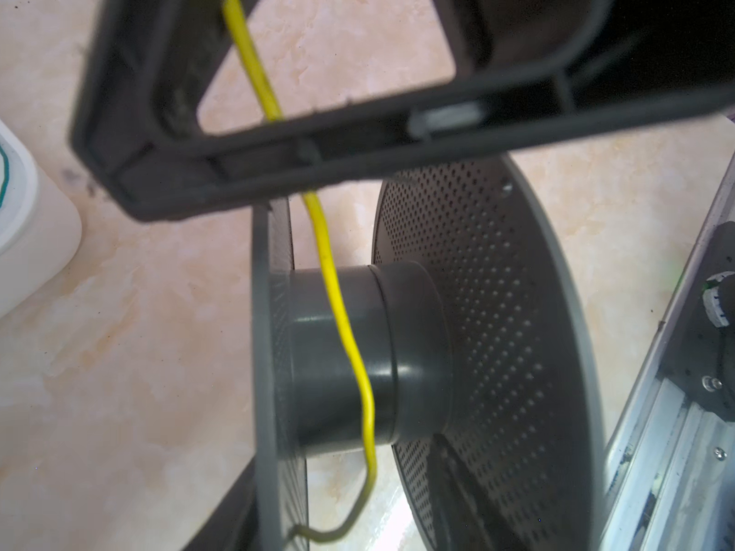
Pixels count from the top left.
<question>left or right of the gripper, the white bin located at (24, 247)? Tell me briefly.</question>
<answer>Left, judging by the image.</answer>
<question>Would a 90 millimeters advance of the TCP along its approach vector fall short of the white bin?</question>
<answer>Yes</answer>
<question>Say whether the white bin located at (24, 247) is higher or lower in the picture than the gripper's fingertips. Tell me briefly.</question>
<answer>In the picture, the white bin located at (24, 247) appears higher than the gripper's fingertips.</answer>
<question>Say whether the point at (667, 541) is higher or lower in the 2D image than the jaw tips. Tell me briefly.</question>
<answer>The point at (667, 541) is lower in the 2D image.</answer>
